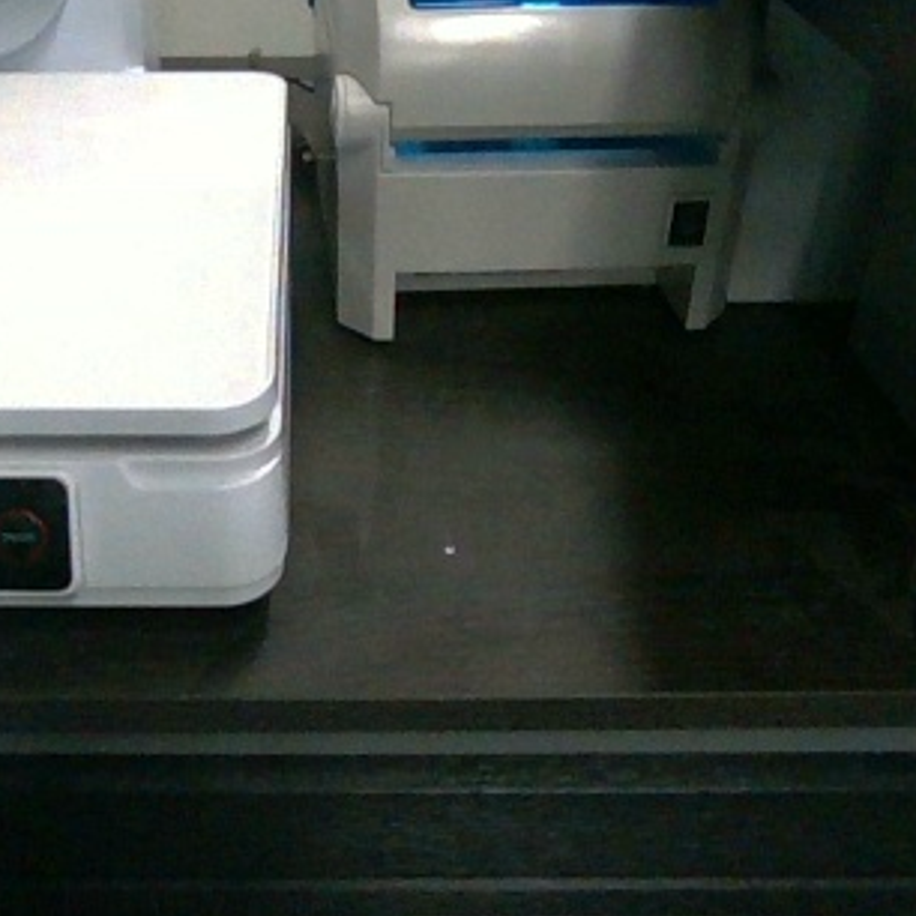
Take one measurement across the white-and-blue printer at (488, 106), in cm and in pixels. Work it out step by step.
Actual size ≈ 16.8 cm
Endpoints: (330, 112), (743, 99)
Size in the image = √((743 - 330)² + (112 - 99)²) = 413 px
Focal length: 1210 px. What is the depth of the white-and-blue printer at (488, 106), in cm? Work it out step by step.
Distance = focal length · actual size / size in the image = 1210 · 16.8 / 413 = 49.2 cm
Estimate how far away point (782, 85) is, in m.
0.49
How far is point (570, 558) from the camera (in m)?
0.42
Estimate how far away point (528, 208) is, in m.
0.51
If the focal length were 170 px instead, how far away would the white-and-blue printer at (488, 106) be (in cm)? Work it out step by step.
Distance = focal length · actual size / size in the image = 170 · 16.8 / 413 = 6.9 cm
